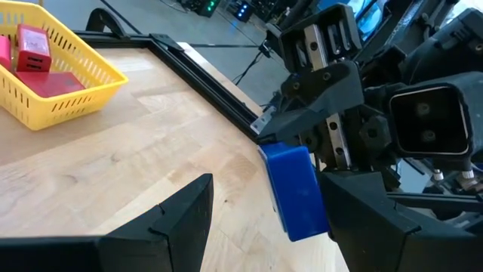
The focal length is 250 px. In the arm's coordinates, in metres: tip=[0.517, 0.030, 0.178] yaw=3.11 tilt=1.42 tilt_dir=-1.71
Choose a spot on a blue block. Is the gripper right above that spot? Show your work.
Blue block: at (299, 208)
Where the gripper would land: (266, 181)
Error right in the image ≈ 0.007 m
Error up in the image ≈ -0.019 m
Image right, in the arm's axes = (cos(yaw), sin(yaw)) = (cos(3.11), sin(3.11)) = (-1.000, 0.032)
Image up, in the arm's axes = (-sin(yaw), cos(yaw)) = (-0.032, -1.000)
Move = error right * image right + error up * image up = 0.007 * (-1.000, 0.032) + (-0.019) * (-0.032, -1.000) = (-0.006, 0.019) m
New position = tip + move = (0.517, 0.030) + (-0.006, 0.019) = (0.511, 0.049) m
Length of the move = sqrt((-0.006)^2 + 0.019^2) = 0.01992 m
Lined up (within 0.02 m)? 0.01992 < 0.02, so yes
